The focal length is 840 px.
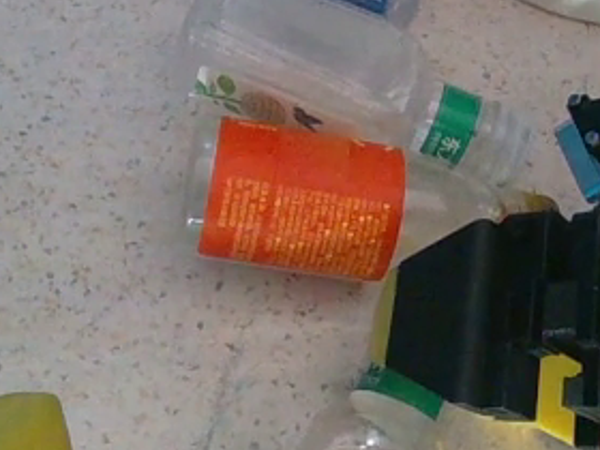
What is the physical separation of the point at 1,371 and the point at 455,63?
258 mm

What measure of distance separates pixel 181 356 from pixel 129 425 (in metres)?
0.032

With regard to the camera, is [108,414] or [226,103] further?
[226,103]

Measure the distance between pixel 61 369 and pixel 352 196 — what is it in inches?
5.28

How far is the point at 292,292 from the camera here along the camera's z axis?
367 millimetres

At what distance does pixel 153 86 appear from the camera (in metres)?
0.402

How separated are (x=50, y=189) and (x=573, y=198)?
0.245 metres

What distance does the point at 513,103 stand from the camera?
0.422 meters

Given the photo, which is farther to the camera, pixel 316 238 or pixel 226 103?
pixel 226 103

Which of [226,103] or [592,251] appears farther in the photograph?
[226,103]

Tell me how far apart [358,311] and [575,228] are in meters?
0.133

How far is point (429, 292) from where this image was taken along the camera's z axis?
0.900ft

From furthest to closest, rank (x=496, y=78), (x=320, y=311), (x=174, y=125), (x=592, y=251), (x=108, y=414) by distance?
1. (x=496, y=78)
2. (x=174, y=125)
3. (x=320, y=311)
4. (x=108, y=414)
5. (x=592, y=251)

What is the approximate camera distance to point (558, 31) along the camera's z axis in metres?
0.446

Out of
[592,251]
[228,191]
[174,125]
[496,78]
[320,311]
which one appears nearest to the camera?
[592,251]

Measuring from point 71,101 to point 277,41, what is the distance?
10.7 centimetres

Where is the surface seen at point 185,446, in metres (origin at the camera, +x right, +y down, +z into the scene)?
(-0.043, 0.085, 0.337)

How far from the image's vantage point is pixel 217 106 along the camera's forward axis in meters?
0.375

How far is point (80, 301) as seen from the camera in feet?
1.171

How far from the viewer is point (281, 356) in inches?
13.99

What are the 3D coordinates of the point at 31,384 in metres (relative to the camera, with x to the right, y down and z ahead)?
(-0.104, 0.061, 0.341)

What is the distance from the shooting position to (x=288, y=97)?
0.353m

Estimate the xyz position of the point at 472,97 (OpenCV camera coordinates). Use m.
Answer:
(0.078, -0.058, 0.369)
